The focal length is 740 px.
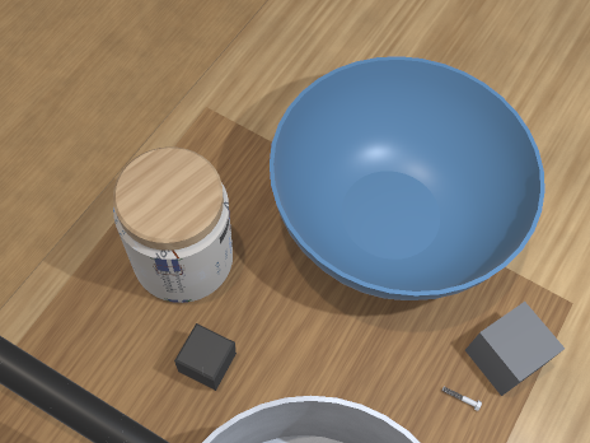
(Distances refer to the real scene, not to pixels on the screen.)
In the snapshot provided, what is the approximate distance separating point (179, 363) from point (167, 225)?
0.100 m

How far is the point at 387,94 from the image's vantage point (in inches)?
22.99

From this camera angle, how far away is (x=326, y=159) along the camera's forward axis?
58.5cm

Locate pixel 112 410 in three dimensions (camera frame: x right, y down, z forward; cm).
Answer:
(-10.3, 10.6, 40.9)

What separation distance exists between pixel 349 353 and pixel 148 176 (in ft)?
0.629

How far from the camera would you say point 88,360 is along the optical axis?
0.522 metres

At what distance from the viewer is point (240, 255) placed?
0.564 metres

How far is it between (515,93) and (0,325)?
18.10 inches

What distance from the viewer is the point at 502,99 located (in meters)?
0.548

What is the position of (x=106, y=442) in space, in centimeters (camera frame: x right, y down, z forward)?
(-10.4, 12.2, 40.1)

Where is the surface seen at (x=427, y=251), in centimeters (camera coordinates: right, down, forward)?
(10.2, 2.3, 56.7)

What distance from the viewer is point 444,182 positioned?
0.592 meters

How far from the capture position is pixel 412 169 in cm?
59.8

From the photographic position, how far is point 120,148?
146.5 cm

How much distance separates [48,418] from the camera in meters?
0.502
